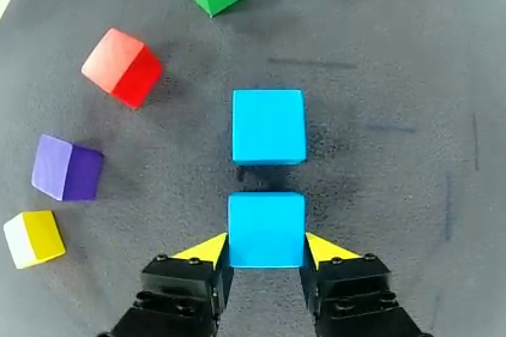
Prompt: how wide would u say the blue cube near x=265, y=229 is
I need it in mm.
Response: 30 mm.

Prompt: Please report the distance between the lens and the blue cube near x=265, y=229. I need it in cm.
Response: 9.4 cm.

